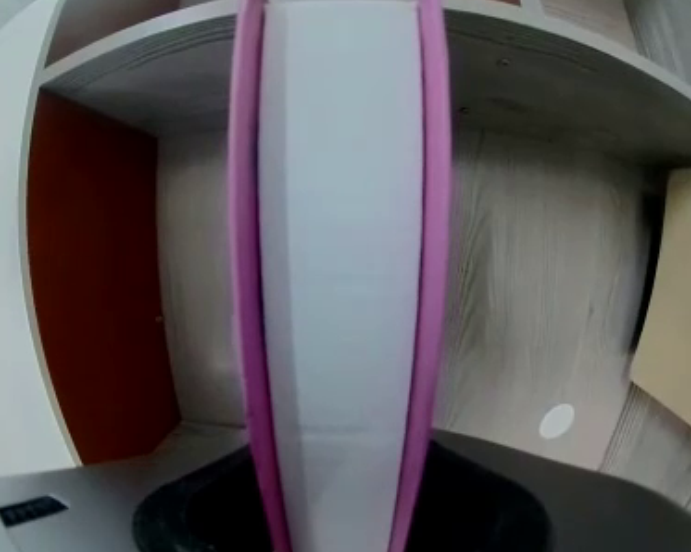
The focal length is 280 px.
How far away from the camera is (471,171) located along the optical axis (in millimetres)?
232

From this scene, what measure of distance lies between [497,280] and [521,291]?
3.0 centimetres

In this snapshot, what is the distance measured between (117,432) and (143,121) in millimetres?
263

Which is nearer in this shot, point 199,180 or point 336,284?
point 336,284

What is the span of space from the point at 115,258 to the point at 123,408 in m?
0.131

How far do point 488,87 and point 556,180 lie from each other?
0.502ft

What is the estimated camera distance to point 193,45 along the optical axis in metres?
0.118

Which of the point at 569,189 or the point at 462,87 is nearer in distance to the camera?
the point at 462,87

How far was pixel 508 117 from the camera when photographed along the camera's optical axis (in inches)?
7.38

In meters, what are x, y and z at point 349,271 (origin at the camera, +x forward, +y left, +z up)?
(0.064, -0.001, 0.001)

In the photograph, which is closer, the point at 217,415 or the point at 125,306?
the point at 125,306

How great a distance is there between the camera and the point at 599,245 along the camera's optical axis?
24.2 centimetres

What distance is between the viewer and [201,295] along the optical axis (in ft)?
0.803

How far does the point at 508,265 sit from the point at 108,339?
35.7 cm

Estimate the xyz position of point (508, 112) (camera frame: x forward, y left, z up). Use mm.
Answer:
(180, -123, 125)

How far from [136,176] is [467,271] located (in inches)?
12.22

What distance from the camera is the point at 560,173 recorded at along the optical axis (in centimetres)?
23.1

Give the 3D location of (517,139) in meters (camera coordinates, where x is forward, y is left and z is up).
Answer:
(0.226, -0.161, 0.128)

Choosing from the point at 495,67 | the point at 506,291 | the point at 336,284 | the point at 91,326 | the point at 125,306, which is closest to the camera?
the point at 336,284

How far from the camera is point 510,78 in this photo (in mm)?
132

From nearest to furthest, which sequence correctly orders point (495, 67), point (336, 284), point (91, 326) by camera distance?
1. point (336, 284)
2. point (495, 67)
3. point (91, 326)

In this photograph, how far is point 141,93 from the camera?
0.139 metres

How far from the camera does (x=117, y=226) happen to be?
0.191 meters
